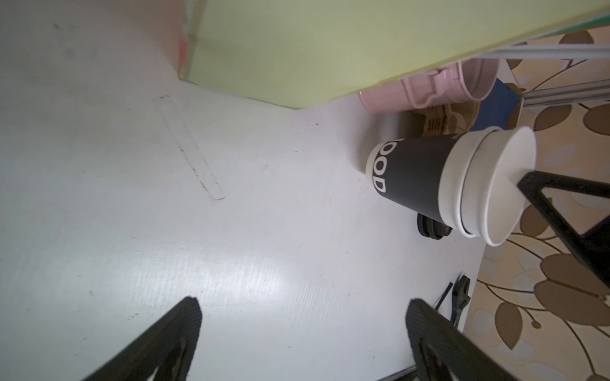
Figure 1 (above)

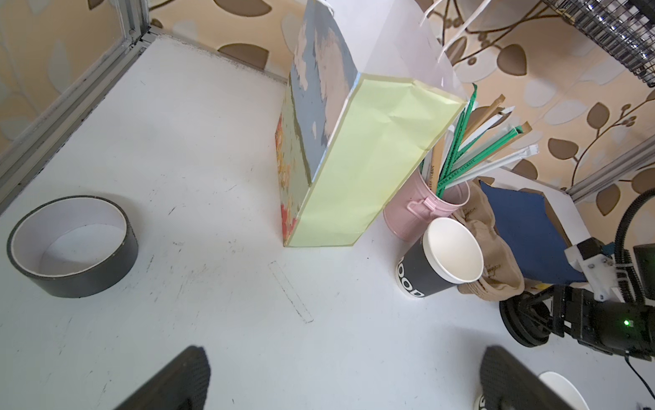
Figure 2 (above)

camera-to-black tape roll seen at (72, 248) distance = 32.4 cm
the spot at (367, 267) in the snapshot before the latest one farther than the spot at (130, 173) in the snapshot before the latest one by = 17.3 cm
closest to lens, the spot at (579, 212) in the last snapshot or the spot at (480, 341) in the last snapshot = the spot at (480, 341) in the last snapshot
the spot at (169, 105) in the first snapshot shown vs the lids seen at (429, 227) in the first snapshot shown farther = the lids seen at (429, 227) in the first snapshot shown
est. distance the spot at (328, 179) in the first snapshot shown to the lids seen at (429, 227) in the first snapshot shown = 23.9 cm
